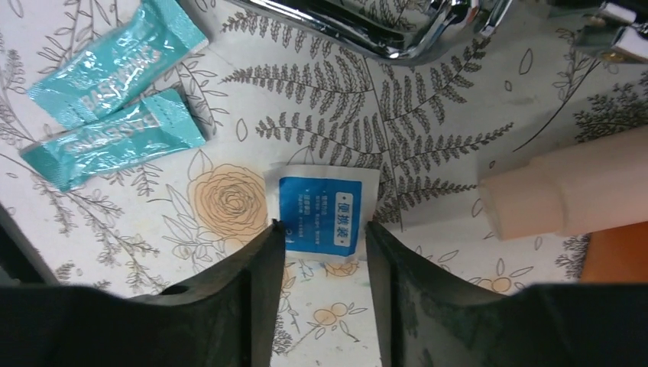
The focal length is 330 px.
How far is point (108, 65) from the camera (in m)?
0.12
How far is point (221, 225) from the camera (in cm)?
15.7
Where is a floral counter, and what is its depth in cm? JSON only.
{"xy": [458, 115], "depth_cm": 12.7}
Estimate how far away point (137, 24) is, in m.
0.11
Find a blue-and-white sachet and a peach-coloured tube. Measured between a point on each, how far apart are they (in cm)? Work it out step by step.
Blue-and-white sachet: at (321, 200), depth: about 14.5 cm
Peach-coloured tube: at (573, 192), depth: about 10.9 cm
Difference in the image plane: about 8.5 cm
Depth difference = 14.5 - 10.9 = 3.6 cm
Total distance = sqrt(difference in the image plane^2 + depth difference^2) = sqrt(8.5^2 + 3.6^2) = 9.2 cm
